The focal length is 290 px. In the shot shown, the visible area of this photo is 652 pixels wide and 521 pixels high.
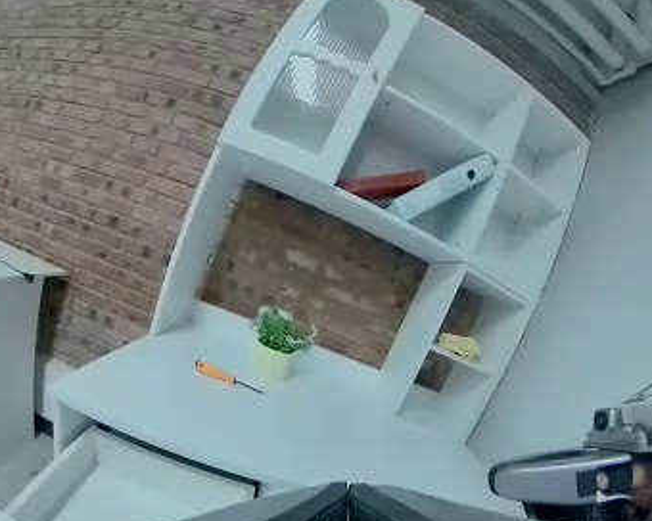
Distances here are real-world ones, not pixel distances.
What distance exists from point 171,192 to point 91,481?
0.90m

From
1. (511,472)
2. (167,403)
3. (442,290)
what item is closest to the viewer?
(511,472)

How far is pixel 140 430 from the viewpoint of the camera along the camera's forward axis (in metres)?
0.33

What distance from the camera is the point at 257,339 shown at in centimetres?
74.9

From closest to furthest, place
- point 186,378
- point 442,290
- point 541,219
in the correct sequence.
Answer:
point 186,378, point 442,290, point 541,219

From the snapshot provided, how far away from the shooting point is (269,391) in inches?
24.91

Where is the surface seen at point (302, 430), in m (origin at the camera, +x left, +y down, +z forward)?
(0.053, 0.339, 0.516)

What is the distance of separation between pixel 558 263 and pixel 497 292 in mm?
597

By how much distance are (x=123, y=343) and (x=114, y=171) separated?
0.64m

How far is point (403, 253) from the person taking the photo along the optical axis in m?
1.06

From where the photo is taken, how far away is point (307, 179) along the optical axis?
730mm

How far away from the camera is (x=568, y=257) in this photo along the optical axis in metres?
1.06

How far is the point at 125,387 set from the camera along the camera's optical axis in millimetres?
416

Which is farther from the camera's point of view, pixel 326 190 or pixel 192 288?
pixel 192 288

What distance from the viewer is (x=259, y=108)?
0.71 m

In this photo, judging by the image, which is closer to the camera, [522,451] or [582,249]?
[522,451]

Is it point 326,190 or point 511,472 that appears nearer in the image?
point 511,472

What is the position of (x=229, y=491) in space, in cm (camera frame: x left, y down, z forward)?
(19.2, 41.6, 41.3)

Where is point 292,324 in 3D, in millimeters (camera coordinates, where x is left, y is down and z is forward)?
(94, 173, 782)

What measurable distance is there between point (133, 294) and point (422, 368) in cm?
114.0

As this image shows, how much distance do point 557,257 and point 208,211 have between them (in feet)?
4.61

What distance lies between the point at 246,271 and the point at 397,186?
1.848 feet

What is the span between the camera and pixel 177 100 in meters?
1.00
